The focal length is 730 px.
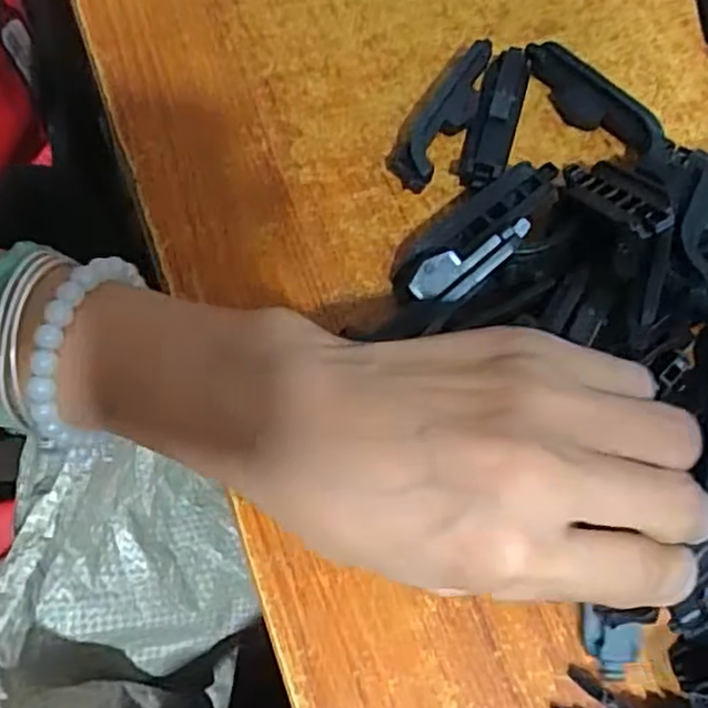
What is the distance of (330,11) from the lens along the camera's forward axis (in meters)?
0.328

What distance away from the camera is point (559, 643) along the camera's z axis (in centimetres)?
22.6

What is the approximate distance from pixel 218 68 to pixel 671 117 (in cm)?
19.5

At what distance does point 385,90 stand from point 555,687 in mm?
236

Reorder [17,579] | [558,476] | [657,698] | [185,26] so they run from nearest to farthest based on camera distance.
[558,476], [657,698], [17,579], [185,26]

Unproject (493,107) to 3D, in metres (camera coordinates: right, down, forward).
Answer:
(0.055, -0.098, 0.290)

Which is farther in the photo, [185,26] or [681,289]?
[185,26]

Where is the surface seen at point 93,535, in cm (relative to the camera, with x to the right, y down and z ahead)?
(-11.6, 8.1, 32.6)

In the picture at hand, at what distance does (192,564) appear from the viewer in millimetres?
366

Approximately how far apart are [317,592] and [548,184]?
0.169 m

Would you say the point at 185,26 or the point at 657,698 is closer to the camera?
the point at 657,698

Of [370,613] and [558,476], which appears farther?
[370,613]

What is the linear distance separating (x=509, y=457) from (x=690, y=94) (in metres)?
0.235

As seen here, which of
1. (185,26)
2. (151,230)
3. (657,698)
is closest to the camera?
(657,698)

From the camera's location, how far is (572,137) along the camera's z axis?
0.304 m

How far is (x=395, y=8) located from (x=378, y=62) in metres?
0.033

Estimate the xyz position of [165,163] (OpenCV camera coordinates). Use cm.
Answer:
(-7.6, -7.7, 29.5)

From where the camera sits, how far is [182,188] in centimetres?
29.2

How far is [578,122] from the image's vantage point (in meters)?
0.305

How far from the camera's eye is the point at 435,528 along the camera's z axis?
0.161 meters

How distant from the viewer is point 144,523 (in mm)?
355

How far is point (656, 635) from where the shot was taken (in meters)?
0.228

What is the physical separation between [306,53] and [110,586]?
9.89 inches
